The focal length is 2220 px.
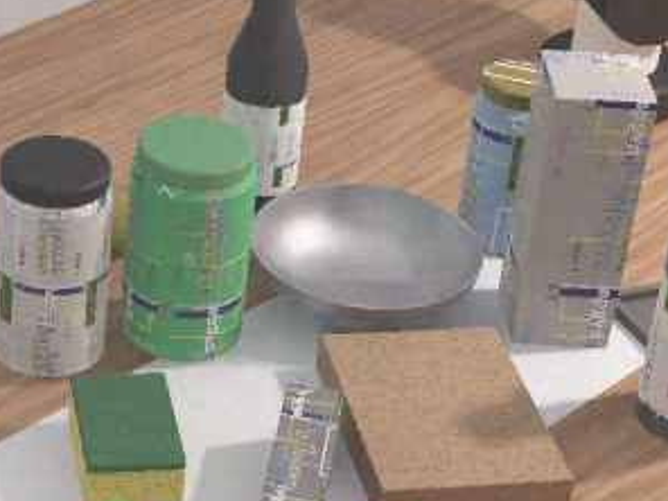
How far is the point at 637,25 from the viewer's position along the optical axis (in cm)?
182.4

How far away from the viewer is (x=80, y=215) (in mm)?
1416

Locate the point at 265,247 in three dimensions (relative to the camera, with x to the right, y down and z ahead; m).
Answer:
(-0.050, -0.002, 1.604)

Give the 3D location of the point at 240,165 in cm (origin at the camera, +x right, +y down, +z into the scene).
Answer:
(-6.1, -5.5, 144.8)

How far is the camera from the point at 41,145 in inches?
57.01

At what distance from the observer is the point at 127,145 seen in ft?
5.769

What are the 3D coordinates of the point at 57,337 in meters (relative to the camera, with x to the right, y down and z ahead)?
(-0.183, 0.058, 1.460)

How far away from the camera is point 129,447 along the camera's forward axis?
1370 mm

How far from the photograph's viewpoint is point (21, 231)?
1.419m

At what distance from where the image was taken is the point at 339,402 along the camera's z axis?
1422mm

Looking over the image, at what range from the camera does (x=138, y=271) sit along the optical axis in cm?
148.5

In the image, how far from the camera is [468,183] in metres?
1.656
